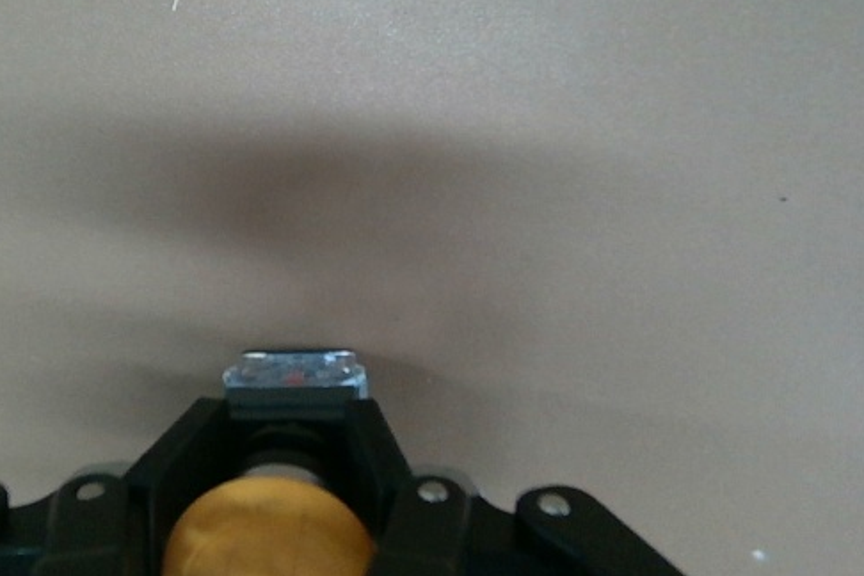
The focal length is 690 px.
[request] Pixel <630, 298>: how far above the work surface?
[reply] 0.0 cm
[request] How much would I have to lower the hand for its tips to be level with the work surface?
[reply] 3.3 cm
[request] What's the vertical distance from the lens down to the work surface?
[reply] 18.5 cm
